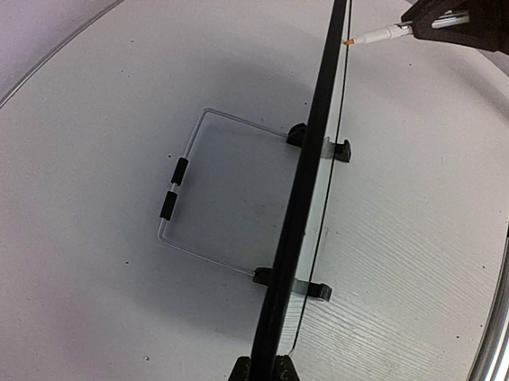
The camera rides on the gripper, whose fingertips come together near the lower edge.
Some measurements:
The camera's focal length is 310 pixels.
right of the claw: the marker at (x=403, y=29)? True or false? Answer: true
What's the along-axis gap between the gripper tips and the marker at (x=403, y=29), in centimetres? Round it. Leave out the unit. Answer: 16
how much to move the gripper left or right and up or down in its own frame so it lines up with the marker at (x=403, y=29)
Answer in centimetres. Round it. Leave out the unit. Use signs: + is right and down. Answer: [10, -13]
